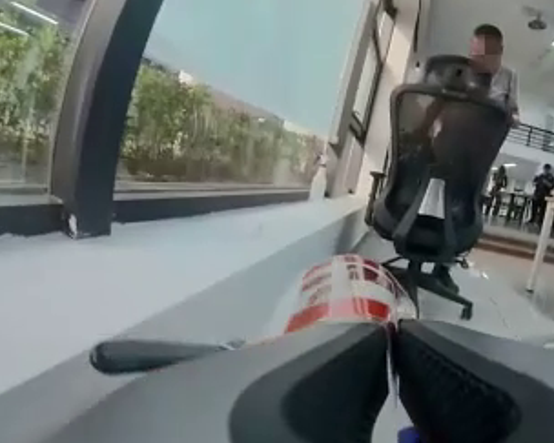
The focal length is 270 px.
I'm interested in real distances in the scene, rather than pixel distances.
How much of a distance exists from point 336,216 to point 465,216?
1.963 feet

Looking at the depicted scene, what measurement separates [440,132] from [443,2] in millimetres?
2840

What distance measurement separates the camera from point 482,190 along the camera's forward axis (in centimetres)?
91.2

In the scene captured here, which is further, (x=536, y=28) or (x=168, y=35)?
(x=536, y=28)

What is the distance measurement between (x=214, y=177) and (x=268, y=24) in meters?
0.598

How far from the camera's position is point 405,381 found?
9.7 cm

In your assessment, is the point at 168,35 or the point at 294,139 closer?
the point at 168,35

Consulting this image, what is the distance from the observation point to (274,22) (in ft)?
3.070

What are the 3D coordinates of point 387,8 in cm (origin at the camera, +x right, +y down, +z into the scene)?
(106.3, -243.4, 239.8)

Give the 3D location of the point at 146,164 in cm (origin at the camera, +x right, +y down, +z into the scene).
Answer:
(-32.4, -12.9, 69.5)

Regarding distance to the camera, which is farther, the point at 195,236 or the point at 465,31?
the point at 465,31

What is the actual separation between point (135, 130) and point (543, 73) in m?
4.920

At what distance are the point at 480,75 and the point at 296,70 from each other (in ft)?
2.757

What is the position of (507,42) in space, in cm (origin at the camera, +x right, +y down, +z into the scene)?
(286.2, -240.7, 227.3)

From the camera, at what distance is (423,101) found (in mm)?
907

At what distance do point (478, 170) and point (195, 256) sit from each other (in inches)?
40.60

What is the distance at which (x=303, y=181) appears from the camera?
1.684 meters

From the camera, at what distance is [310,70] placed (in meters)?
1.351

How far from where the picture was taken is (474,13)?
2.108 m

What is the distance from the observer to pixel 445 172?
36.09 inches

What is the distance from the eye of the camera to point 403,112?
98.0 cm

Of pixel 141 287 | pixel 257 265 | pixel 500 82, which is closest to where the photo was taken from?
pixel 141 287

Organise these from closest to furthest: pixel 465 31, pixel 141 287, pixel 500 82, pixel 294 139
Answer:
pixel 141 287 → pixel 500 82 → pixel 294 139 → pixel 465 31
